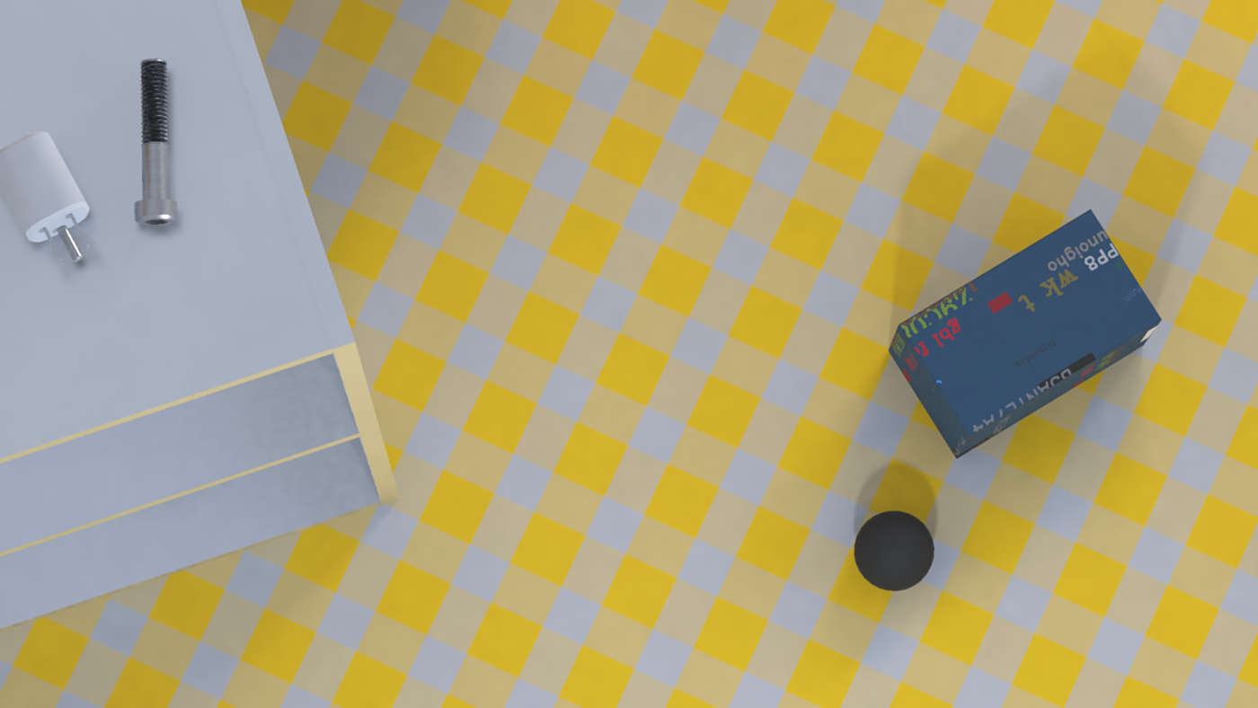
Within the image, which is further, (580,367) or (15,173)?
(580,367)

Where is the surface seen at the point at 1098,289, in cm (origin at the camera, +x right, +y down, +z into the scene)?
(24.7, -3.4, 219.9)

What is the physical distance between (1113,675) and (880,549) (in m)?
0.147

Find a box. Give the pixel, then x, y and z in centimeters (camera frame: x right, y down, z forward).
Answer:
[1023,333], at (20.7, -1.1, 219.4)

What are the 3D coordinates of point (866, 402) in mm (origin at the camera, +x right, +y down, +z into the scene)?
(129, 26, 2264)

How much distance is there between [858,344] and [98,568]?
0.427 m

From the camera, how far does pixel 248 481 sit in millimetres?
2242

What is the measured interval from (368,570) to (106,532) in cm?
14.2

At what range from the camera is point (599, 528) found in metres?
2.249

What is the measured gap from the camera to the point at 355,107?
2.291 meters

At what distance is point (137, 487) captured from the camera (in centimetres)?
201.7

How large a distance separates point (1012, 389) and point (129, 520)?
0.475 meters

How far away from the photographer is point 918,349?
219.2 cm

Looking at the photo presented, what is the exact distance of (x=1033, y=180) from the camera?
228.8cm

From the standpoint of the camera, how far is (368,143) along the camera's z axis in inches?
90.05

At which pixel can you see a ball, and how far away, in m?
(894,551), 2.206 m

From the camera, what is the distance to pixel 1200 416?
2264mm

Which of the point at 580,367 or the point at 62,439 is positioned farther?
the point at 580,367
